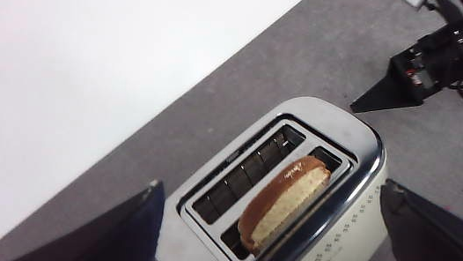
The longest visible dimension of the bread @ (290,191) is 10.2 cm.
